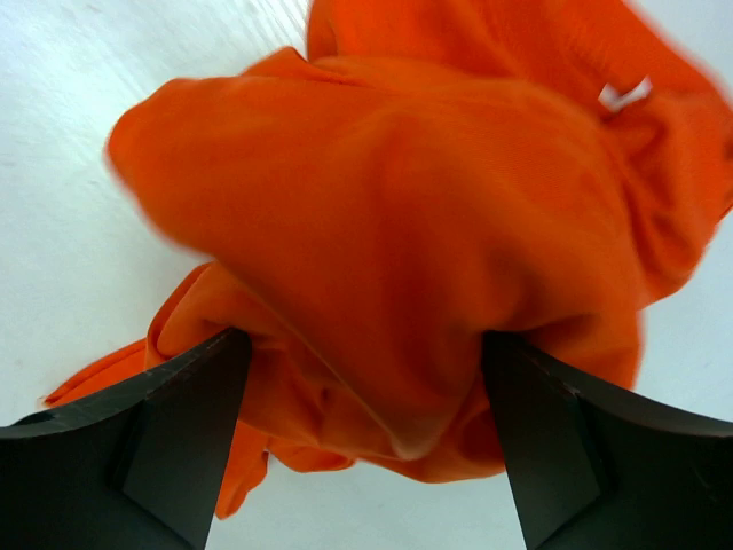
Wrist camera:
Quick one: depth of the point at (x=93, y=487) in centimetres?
6.6 centimetres.
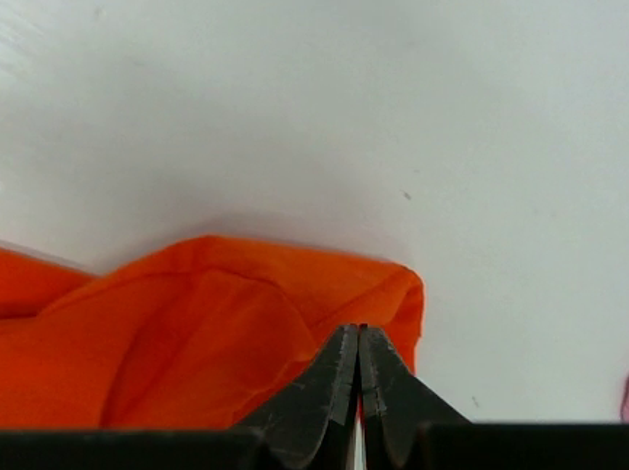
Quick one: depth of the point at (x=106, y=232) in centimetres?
20.1 centimetres.
